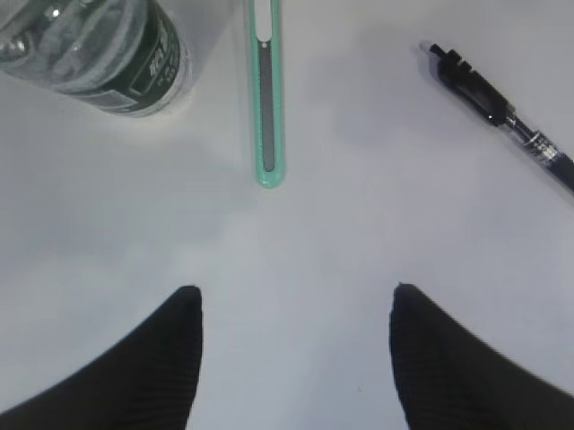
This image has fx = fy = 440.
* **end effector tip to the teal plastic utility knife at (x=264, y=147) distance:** 6 inches
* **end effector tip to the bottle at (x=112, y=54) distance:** 4 inches
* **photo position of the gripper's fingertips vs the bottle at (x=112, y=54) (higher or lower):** lower
